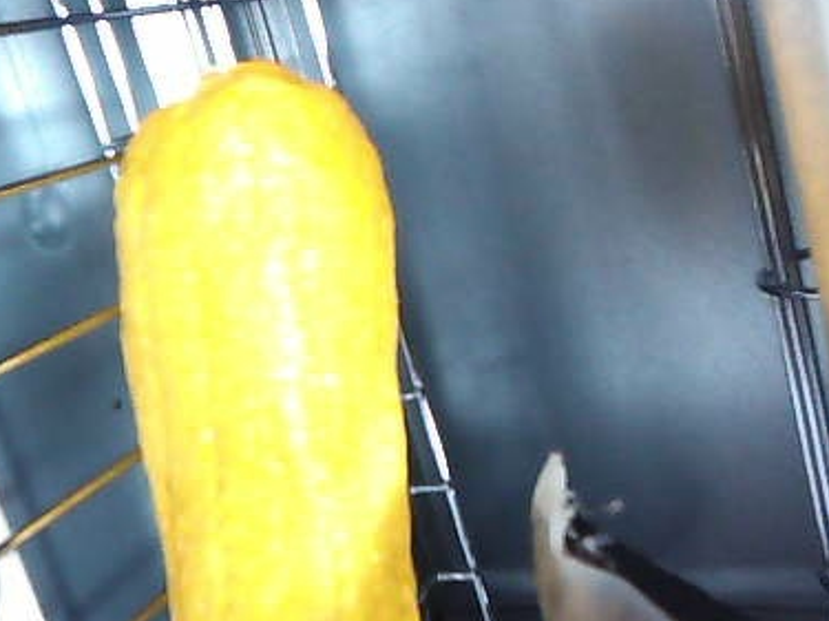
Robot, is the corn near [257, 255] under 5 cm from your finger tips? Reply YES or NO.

YES

